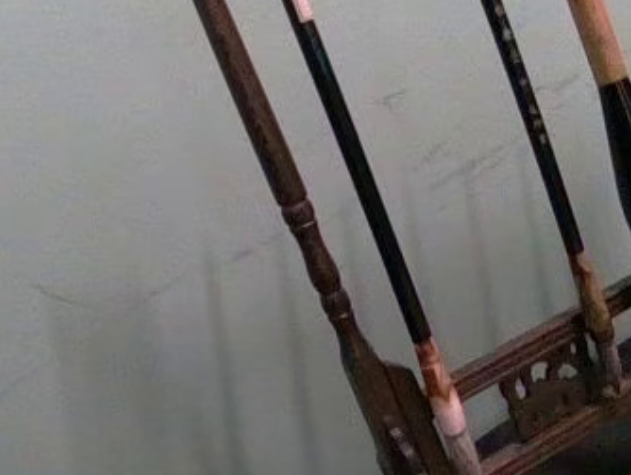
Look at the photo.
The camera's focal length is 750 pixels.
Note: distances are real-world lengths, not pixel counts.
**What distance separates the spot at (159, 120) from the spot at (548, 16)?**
approx. 24 cm

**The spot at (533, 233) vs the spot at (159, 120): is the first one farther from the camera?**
yes

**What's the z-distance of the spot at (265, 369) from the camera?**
approx. 40 cm

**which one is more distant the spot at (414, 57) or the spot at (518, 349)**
the spot at (414, 57)

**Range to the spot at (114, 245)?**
approx. 37 cm

